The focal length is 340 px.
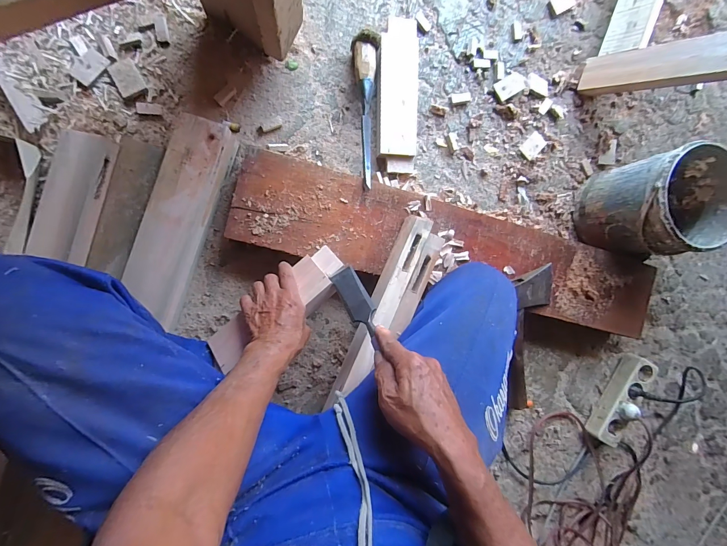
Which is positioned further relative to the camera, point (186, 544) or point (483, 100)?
point (483, 100)

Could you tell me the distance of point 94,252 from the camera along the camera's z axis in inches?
20.04

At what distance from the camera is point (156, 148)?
51.9cm

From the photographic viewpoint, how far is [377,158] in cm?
65.0

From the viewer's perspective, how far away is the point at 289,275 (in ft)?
1.701

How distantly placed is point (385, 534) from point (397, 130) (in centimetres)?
59.5

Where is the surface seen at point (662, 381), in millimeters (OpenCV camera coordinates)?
(694, 251, 789)

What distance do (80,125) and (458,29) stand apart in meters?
0.677

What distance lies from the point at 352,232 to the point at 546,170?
0.449m

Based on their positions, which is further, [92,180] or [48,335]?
[92,180]

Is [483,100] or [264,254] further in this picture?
[483,100]

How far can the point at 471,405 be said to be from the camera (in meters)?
0.436

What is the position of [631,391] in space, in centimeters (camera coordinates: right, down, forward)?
(57.0, 25.1, 72.3)

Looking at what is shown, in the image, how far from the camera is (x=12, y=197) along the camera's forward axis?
504 mm

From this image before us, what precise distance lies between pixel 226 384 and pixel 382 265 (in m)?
0.309

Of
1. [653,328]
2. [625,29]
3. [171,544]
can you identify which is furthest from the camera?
[653,328]

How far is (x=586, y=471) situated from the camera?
2.493 feet

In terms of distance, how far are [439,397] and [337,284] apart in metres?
0.232

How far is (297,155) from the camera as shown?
604 mm

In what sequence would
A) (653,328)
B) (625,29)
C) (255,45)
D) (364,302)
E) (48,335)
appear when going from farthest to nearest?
(653,328) → (625,29) → (255,45) → (364,302) → (48,335)

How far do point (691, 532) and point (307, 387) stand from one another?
1011 mm

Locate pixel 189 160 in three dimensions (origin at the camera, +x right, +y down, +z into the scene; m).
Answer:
(-0.264, -0.171, 0.516)

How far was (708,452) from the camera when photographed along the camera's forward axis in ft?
2.736
